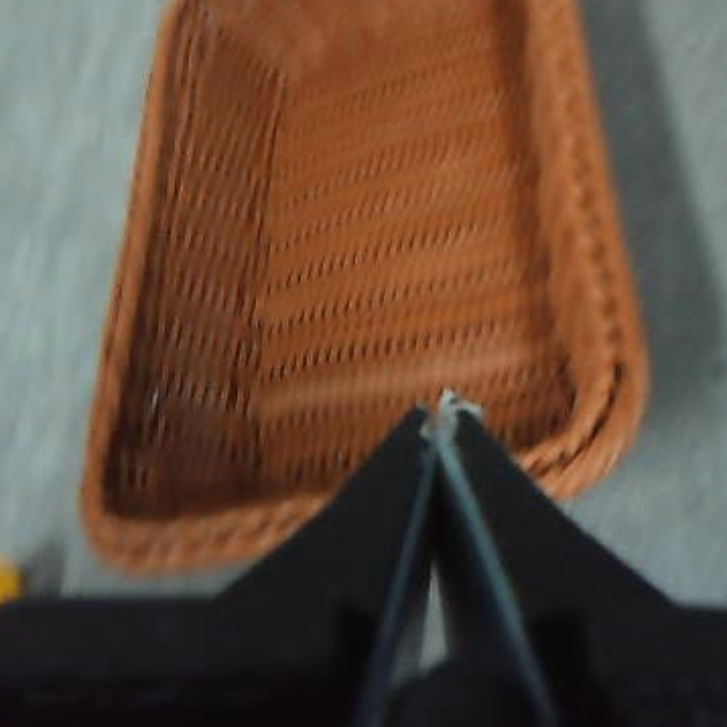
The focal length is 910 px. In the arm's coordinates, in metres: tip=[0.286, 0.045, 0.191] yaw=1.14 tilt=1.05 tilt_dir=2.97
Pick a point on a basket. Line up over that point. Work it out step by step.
Basket: pixel (372, 222)
Spot straight below the gripper: (687, 669)
Error right in the picture ≈ -0.103 m
Error up in the picture ≈ 0.175 m
Picture right, in the arm's axes = (cos(yaw), sin(yaw)) = (cos(1.14), sin(1.14)) = (0.418, 0.909)
Picture up, in the arm's axes = (-sin(yaw), cos(yaw)) = (-0.909, 0.418)
Move = error right * picture right + error up * picture up = -0.103 * (0.418, 0.909) + 0.175 * (-0.909, 0.418) = (-0.202, -0.020) m
Target = tip + move = (0.286, 0.045) + (-0.202, -0.020) = (0.084, 0.025) m
Distance to move = sqrt((-0.202)^2 + (-0.020)^2) = 0.203 m
Lined up before the move (within 0.02 m)? 0.203 >= 0.02, so no
